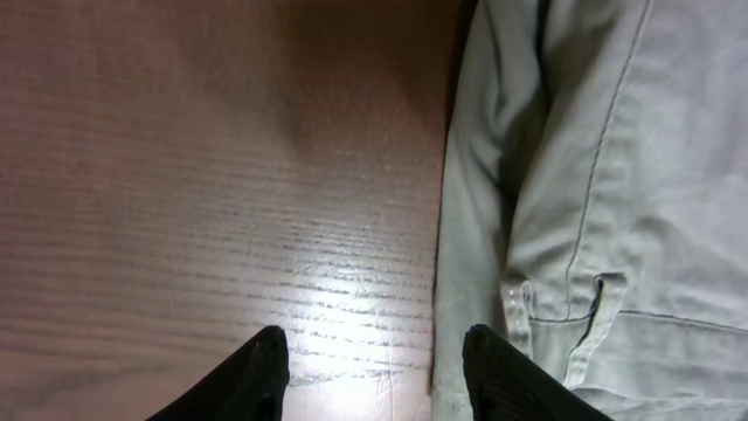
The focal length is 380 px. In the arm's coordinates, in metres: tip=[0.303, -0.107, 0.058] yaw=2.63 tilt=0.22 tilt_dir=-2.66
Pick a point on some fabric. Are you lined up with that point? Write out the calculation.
Fabric: pixel (593, 237)
Spot straight below the gripper: (355, 247)
Error right in the picture ≈ 0.095 m
Error up in the picture ≈ 0.007 m
Picture right, in the arm's axes = (cos(yaw), sin(yaw)) = (cos(2.63), sin(2.63)) = (-0.872, 0.490)
Picture up, in the arm's axes = (-sin(yaw), cos(yaw)) = (-0.490, -0.872)
Move = error right × picture right + error up × picture up = 0.095 × (-0.872, 0.490) + 0.007 × (-0.490, -0.872) = (-0.086, 0.040) m
Target = tip + move = (0.303, -0.107) + (-0.086, 0.040) = (0.217, -0.067) m
Distance to move = √((-0.086)² + 0.040²) = 0.095 m
Lined up (within 0.02 m)? 0.095 ≥ 0.02, so no
